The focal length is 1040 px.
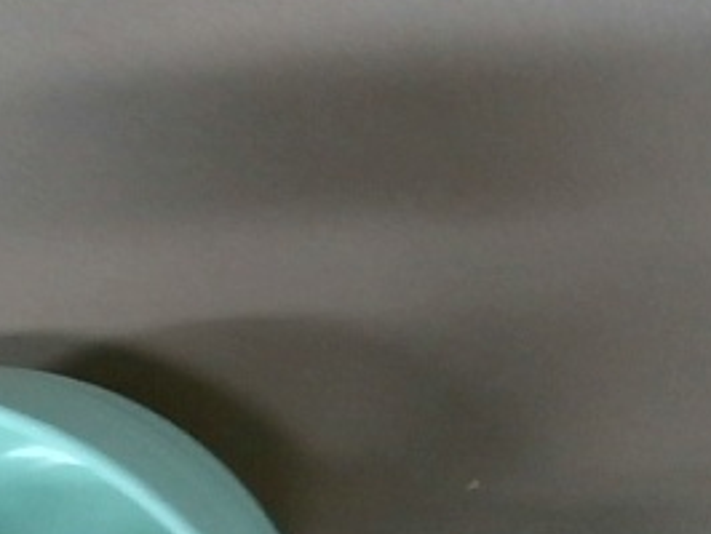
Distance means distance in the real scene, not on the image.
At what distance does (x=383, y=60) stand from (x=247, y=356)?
0.065m

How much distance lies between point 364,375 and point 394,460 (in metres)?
0.019

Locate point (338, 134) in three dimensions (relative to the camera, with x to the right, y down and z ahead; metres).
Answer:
(-0.003, -0.024, 0.192)

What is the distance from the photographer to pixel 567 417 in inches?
7.73

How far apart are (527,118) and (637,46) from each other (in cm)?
2.2

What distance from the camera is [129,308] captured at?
0.695ft

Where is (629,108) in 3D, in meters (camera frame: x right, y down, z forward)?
(0.047, -0.027, 0.178)

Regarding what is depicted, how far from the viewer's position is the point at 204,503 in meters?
0.176

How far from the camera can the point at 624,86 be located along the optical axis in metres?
0.178

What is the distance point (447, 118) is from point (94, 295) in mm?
81

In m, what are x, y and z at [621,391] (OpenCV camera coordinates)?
(0.050, 0.023, 0.192)

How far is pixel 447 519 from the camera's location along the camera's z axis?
0.209 m

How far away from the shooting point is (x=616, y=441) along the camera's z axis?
0.195 m

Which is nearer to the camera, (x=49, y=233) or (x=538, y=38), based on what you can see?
(x=538, y=38)

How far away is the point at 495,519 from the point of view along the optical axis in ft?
0.676

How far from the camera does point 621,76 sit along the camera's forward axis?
0.582 ft

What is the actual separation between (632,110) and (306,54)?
2.31 inches

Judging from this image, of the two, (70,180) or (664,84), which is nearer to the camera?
(664,84)

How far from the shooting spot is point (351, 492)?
8.36 inches

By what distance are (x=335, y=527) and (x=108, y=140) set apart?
0.300 feet

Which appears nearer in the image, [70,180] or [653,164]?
[653,164]
